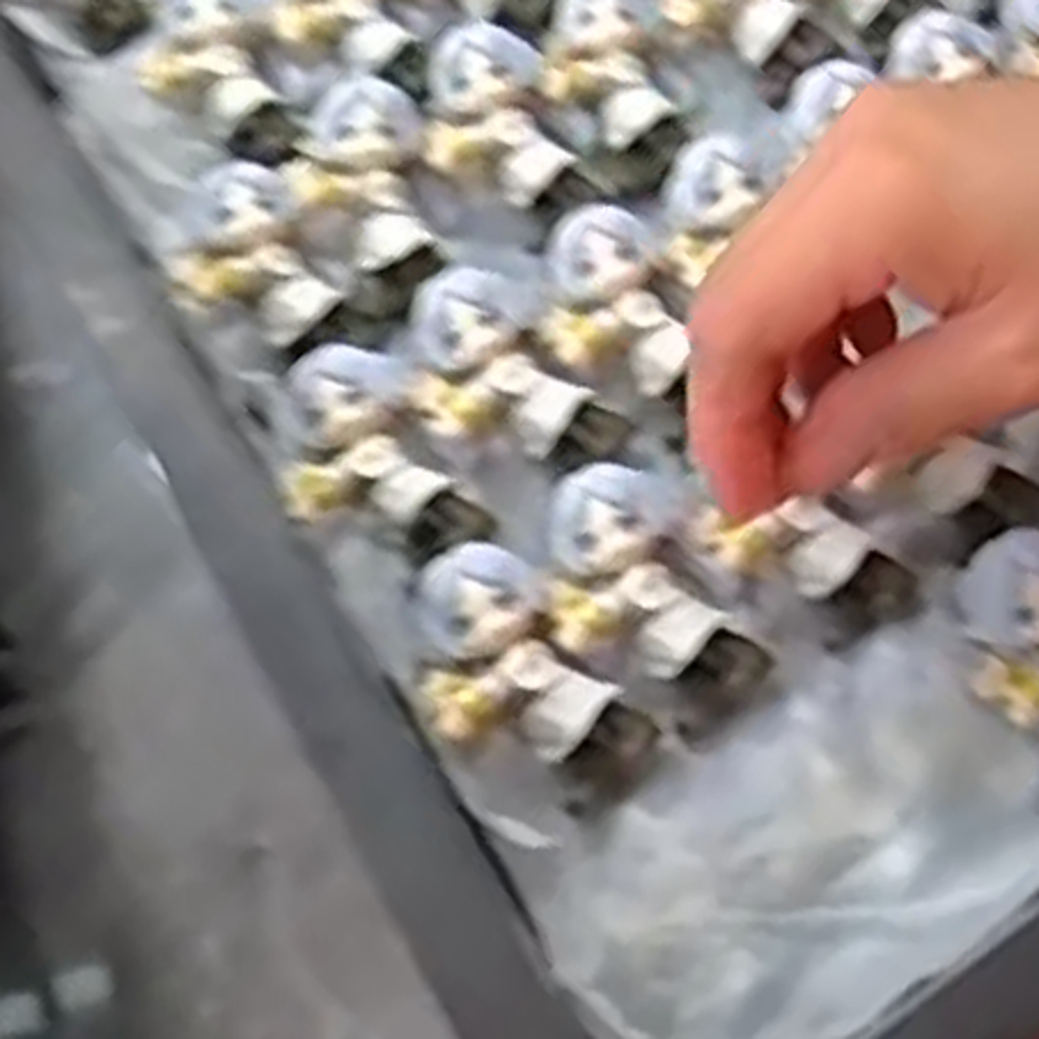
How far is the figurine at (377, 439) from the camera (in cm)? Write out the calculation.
Opposite edges: (299, 358), (427, 562)
True size: about 5.8 cm
Size in pixels = sqrt((427 - 299)^2 + (562 - 358)^2) = 241 px
Focal length: about 1560 px
Distance = focal length * true size / size in pixels = 1560 * 5.8 / 241 = 37.5 cm
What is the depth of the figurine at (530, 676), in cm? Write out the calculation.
Opposite edges: (424, 566), (614, 803)
True size: about 6.7 cm
Size in pixels = sqrt((614 - 424)^2 + (803 - 566)^2) = 304 px
Distance = focal length * true size / size in pixels = 1560 * 6.7 / 304 = 34.4 cm
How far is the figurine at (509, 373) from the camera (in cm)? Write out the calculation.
Opposite edges: (421, 288), (573, 470)
True size: about 5.9 cm
Size in pixels = sqrt((573 - 421)^2 + (470 - 288)^2) = 237 px
Distance = focal length * true size / size in pixels = 1560 * 5.9 / 237 = 38.8 cm
